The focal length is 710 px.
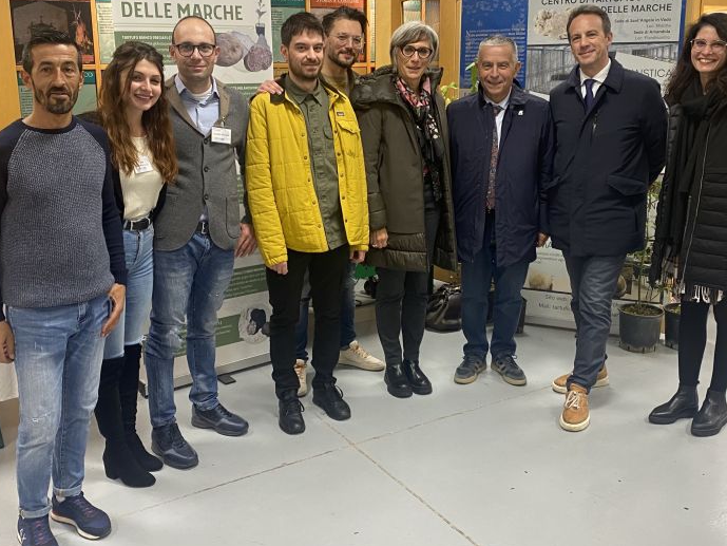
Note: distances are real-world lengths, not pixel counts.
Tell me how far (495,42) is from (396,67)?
47 cm

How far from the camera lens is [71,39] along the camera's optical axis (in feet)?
6.35

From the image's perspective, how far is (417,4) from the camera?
16.8 feet

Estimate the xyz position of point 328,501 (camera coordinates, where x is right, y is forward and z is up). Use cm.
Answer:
(-13, 267, -84)

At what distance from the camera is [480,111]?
3.21m

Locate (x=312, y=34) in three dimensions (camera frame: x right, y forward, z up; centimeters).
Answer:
(-19, 266, 91)

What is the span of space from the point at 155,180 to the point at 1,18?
120 inches

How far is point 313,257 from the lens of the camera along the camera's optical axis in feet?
9.79

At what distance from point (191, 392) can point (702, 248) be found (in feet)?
7.31

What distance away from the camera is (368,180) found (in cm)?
305

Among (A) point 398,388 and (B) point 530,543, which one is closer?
(B) point 530,543

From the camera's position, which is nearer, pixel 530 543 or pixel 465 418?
pixel 530 543

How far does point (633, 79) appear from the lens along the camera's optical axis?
9.64ft

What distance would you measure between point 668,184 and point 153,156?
2.11m

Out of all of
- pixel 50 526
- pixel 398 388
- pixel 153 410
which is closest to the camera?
pixel 50 526

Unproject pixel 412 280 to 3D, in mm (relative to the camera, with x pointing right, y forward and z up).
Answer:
(229, 3353, -32)

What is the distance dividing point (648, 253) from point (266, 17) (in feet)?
8.14

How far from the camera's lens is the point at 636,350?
4.07 meters

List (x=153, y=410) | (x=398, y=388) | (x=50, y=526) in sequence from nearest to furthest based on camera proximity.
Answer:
1. (x=50, y=526)
2. (x=153, y=410)
3. (x=398, y=388)

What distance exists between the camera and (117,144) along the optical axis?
2306 mm

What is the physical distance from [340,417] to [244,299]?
843 millimetres

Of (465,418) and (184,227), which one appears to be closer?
(184,227)

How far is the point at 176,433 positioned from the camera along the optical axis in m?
2.93
